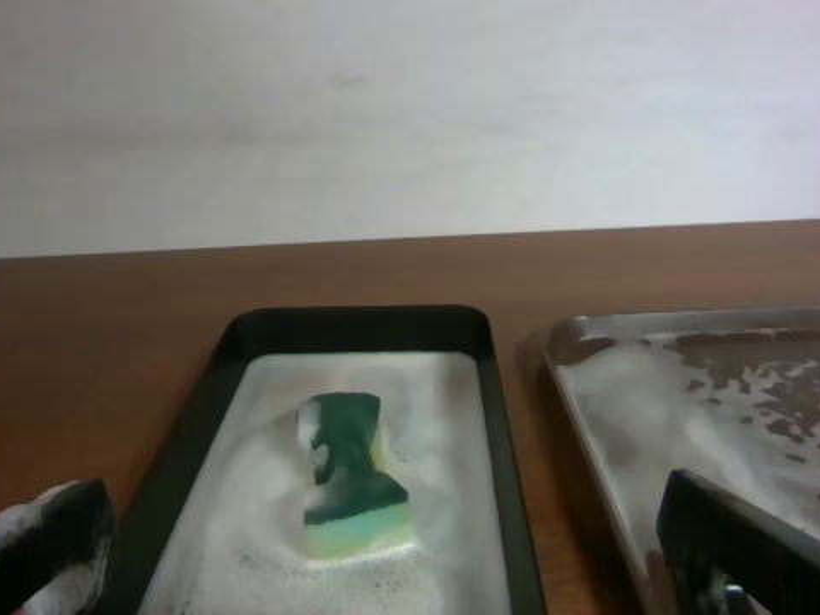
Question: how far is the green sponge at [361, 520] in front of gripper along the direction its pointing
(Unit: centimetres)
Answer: 12.3 centimetres.

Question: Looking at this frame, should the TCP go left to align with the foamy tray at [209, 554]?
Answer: Yes.

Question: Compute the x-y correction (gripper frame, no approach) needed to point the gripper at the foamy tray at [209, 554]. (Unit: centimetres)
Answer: 9.2 centimetres left, 16.3 centimetres down.

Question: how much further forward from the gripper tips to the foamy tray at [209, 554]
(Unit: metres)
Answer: 0.126 metres.

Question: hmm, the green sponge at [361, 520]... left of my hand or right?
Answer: Left.

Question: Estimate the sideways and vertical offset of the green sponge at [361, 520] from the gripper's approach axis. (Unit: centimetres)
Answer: 1.4 centimetres left, 13.6 centimetres down.

